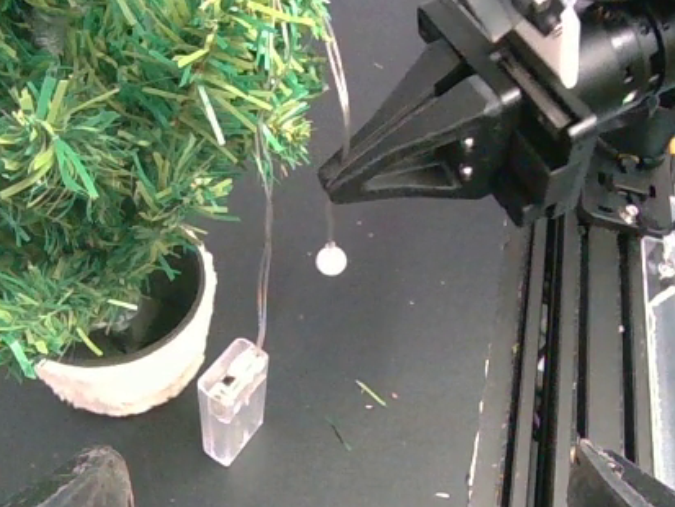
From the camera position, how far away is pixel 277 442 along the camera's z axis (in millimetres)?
348

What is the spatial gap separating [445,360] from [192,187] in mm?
234

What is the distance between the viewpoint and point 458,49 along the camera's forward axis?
270 millimetres

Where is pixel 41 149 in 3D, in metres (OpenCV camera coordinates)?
(-0.075, -0.026, 0.165)

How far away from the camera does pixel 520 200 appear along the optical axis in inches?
11.40

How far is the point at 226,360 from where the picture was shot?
29.3 centimetres

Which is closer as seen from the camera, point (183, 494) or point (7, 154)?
point (7, 154)

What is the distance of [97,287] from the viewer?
0.23m

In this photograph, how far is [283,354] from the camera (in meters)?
0.38

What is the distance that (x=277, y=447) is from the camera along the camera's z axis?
1.135 feet

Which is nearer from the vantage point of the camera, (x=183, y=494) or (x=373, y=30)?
(x=183, y=494)

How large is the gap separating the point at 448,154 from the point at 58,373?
208mm

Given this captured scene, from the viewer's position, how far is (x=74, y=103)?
0.578ft

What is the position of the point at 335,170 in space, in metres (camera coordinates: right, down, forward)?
(-0.001, -0.036, 0.281)

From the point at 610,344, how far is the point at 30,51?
36.7cm

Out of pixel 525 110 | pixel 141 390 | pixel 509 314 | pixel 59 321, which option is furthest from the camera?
pixel 509 314

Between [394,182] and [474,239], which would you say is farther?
[474,239]

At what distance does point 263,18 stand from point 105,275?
104 millimetres

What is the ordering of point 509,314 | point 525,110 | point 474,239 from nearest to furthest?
point 525,110
point 509,314
point 474,239

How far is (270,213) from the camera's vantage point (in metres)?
0.45

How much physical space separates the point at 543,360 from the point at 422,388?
85mm

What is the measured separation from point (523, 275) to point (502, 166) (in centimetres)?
17.7

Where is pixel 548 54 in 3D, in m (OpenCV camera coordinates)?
(0.082, -0.078, 0.250)
